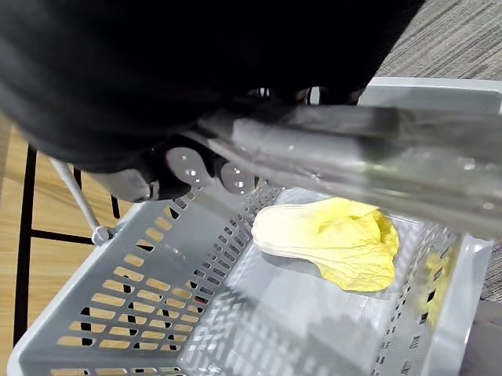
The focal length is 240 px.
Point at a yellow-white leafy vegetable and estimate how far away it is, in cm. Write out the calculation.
Location: (334, 244)
Edge pixels: (254, 222), (395, 257)
Size in pixels = sqrt((395 - 254)**2 + (257 - 222)**2) = 145 px
True size ~ 16.5 cm
Depth = focal length * true size / size in pixels = 240 * 16.5 / 145 = 27.3 cm
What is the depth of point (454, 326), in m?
0.11
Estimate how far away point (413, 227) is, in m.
0.26
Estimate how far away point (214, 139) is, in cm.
6.7
